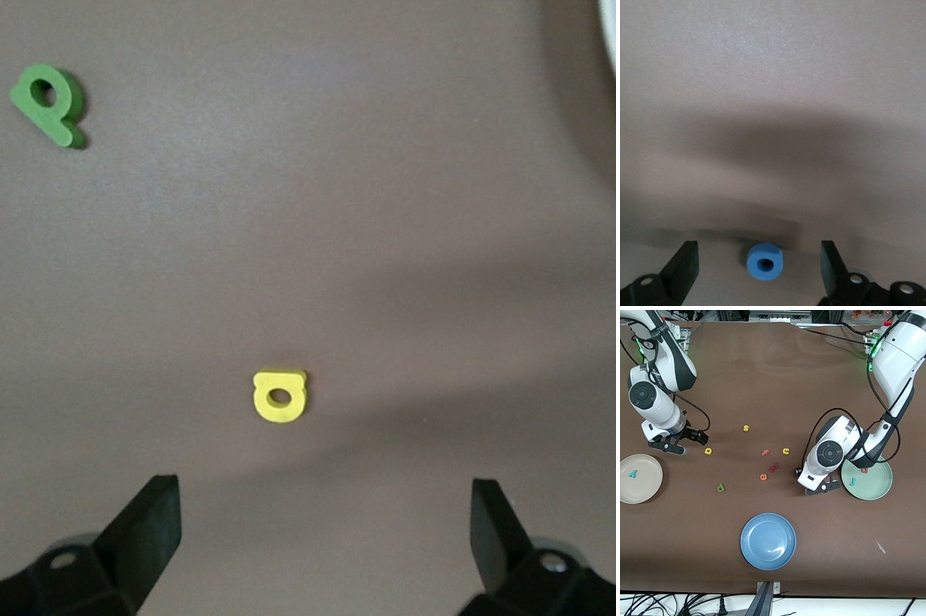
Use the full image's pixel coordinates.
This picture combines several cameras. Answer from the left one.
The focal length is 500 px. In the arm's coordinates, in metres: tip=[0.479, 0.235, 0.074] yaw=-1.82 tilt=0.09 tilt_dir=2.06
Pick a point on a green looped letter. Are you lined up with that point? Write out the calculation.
Green looped letter: at (49, 103)
Going straight down, the gripper lands at: (349, 404)
Error right in the image ≈ -0.131 m
Error up in the image ≈ 0.142 m
Image right, in the arm's axes = (cos(yaw), sin(yaw)) = (cos(-1.82), sin(-1.82)) = (-0.247, -0.969)
Image up, in the arm's axes = (-sin(yaw), cos(yaw)) = (0.969, -0.247)
Move = error right × image right + error up × image up = -0.131 × (-0.247, -0.969) + 0.142 × (0.969, -0.247) = (0.170, 0.092) m
New position = tip + move = (0.479, 0.235) + (0.170, 0.092) = (0.649, 0.327) m
Length of the move = √(0.170² + 0.092²) = 0.193 m
Lined up (within 0.02 m)? 0.193 ≥ 0.02, so no
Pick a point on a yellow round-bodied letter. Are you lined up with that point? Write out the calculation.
Yellow round-bodied letter: at (279, 394)
Going straight down, the gripper lands at: (349, 404)
Error right in the image ≈ -0.033 m
Error up in the image ≈ 0.006 m
Image right, in the arm's axes = (cos(yaw), sin(yaw)) = (cos(-1.82), sin(-1.82)) = (-0.247, -0.969)
Image up, in the arm's axes = (-sin(yaw), cos(yaw)) = (0.969, -0.247)
Move = error right × image right + error up × image up = -0.033 × (-0.247, -0.969) + 0.006 × (0.969, -0.247) = (0.014, 0.030) m
New position = tip + move = (0.479, 0.235) + (0.014, 0.030) = (0.493, 0.265) m
Length of the move = √(0.014² + 0.030²) = 0.033 m
Lined up (within 0.02 m)? 0.033 ≥ 0.02, so no
